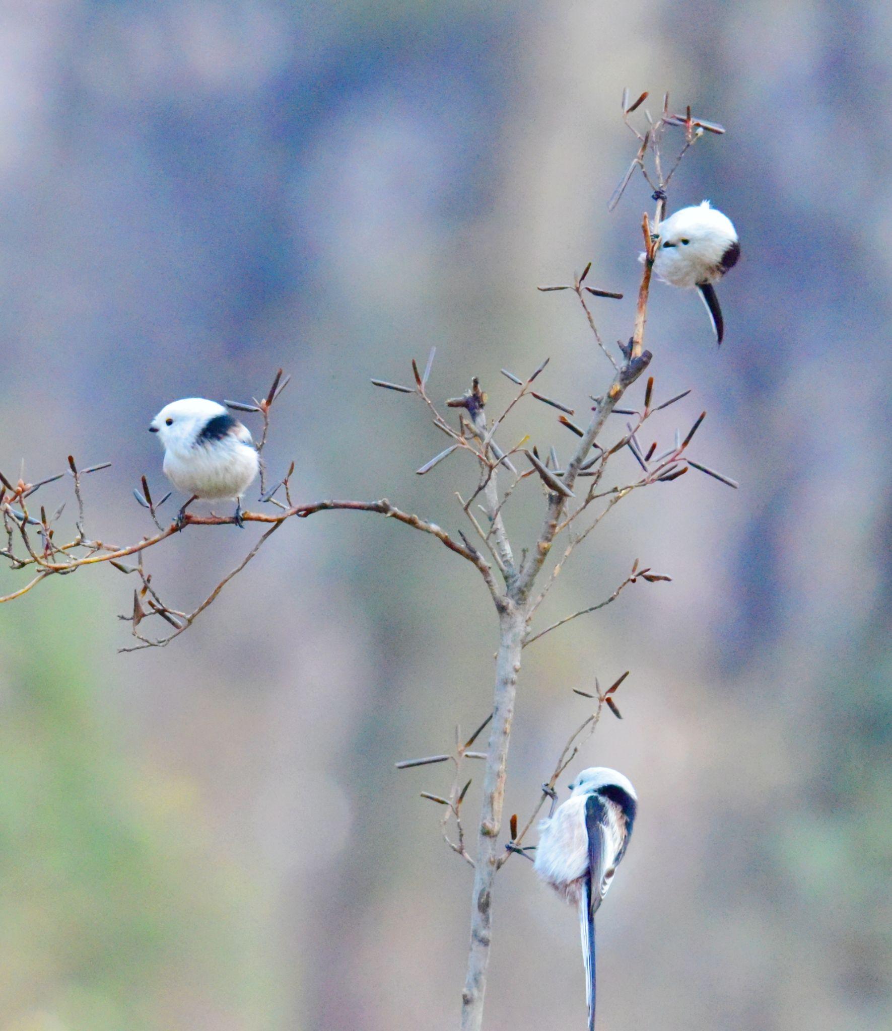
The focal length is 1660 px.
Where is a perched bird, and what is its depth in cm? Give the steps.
Location: (697, 253)
Edges: (688, 207), (719, 342)
Apparent size = sqrt((719 - 688)**2 + (342 - 207)**2) = 139 px
Physical size ~ 6.9 cm
Depth = focal length * physical size / apparent size = 1660 * 6.9 / 139 = 82.4 cm
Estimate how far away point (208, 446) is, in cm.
83.1
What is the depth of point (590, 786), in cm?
97.4
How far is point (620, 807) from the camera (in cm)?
97.4
